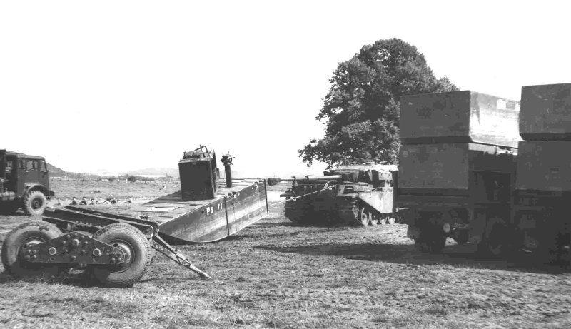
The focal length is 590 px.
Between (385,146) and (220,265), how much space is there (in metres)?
24.2

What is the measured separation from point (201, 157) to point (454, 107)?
583 cm

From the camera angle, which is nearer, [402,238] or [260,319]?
[260,319]

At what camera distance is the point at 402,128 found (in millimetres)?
13320

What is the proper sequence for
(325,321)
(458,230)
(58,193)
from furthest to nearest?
(58,193) → (458,230) → (325,321)

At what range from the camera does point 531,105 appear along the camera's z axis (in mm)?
11664

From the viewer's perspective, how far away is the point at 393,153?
33938 millimetres

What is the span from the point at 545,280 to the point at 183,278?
6.04 meters

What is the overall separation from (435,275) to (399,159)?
3986 mm

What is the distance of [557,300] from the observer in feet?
26.9

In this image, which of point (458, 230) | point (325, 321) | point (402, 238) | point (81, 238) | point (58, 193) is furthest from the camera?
point (58, 193)

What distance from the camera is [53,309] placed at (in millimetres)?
6816

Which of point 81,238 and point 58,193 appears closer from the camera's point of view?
point 81,238

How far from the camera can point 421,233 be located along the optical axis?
45.0 feet

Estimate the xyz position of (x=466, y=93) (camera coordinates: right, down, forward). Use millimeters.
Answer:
(3806, -1486, 12336)

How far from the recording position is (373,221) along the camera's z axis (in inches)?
852

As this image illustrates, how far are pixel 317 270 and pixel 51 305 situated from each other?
4.96 meters

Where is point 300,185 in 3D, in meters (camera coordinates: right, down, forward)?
(0.56, 0.76, 21.48)

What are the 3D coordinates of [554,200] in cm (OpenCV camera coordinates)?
(531, 72, 1156)

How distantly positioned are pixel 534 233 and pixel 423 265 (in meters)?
2.47

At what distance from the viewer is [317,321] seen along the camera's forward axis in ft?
22.5

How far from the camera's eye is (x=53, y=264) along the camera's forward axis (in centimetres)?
828

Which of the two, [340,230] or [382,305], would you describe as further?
[340,230]
